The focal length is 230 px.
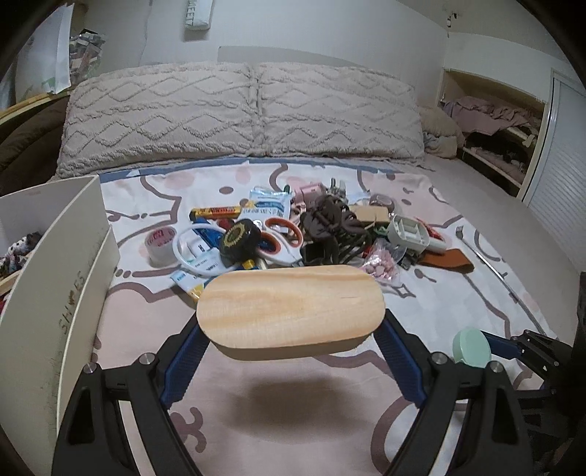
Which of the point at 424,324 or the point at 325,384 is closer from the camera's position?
the point at 325,384

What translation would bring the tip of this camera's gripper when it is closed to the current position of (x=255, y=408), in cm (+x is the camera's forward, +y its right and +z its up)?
(0.5, -2.5, -8.1)

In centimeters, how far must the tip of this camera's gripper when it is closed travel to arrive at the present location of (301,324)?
4.3

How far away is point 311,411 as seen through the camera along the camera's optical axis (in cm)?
13.7

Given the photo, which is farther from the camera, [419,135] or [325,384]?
[419,135]

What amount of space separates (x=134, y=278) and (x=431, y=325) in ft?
1.108

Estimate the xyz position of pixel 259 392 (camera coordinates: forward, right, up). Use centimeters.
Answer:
(14.6, -2.4, -10.6)

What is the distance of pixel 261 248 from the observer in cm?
24.5

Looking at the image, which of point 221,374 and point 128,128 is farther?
point 128,128

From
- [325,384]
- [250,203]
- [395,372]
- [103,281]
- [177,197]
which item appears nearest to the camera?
[395,372]

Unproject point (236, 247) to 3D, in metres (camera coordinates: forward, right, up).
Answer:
(0.221, -0.054, 0.004)

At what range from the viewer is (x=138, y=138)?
434 millimetres

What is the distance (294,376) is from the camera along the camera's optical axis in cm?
15.9

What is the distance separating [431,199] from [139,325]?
57.6cm

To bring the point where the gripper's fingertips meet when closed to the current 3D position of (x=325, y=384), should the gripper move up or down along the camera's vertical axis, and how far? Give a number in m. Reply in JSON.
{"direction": "down", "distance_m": 0.070}

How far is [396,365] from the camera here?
0.260 feet

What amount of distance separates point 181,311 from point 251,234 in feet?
0.341

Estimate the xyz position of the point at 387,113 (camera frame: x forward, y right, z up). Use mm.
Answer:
(651, 353, 501)

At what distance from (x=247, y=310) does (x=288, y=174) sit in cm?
34.9

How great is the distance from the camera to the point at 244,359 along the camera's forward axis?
91 millimetres

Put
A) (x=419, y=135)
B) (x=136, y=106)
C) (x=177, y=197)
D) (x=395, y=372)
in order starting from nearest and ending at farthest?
(x=395, y=372) → (x=177, y=197) → (x=136, y=106) → (x=419, y=135)

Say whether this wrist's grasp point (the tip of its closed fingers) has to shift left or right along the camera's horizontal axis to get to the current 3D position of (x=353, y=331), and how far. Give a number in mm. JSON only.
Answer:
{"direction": "right", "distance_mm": 26}

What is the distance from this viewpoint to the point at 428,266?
0.283m

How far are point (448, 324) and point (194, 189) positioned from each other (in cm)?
42.2

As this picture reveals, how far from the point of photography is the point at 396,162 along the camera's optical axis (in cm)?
68.2

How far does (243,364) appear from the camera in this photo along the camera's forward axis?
6.42 inches

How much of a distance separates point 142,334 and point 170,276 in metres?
0.066
